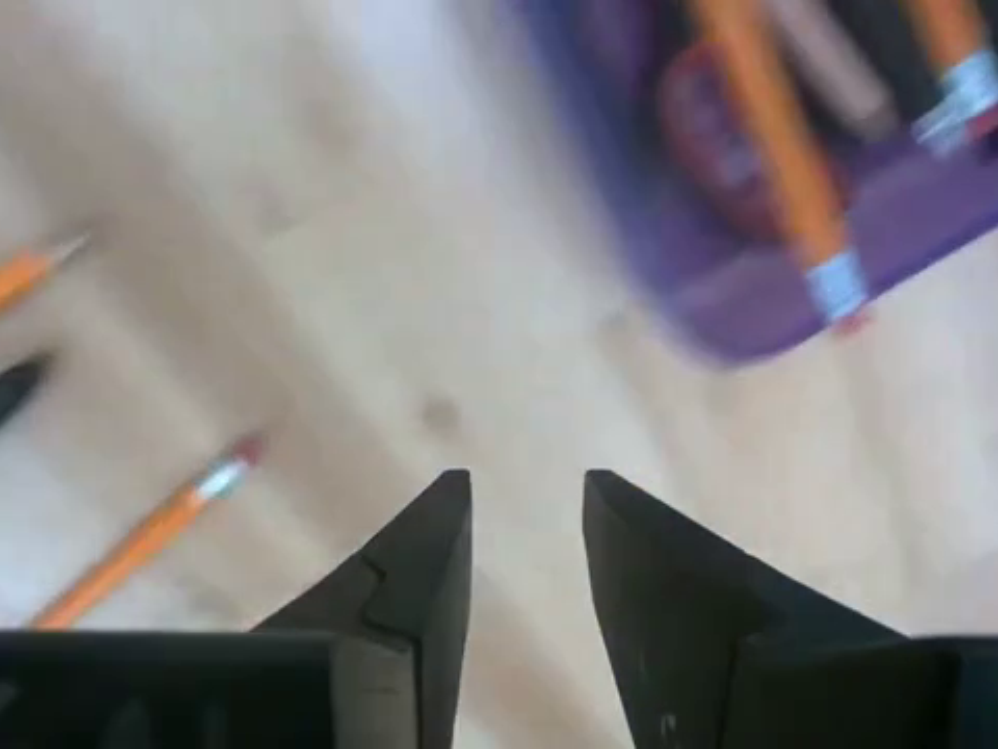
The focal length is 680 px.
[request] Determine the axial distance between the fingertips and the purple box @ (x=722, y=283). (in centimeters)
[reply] 9.1
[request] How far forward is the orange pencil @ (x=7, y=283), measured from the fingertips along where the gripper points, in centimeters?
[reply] 6.9
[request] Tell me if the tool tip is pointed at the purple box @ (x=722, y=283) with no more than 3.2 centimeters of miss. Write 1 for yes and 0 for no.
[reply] 0
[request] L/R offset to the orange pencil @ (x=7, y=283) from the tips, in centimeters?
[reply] left 12.5
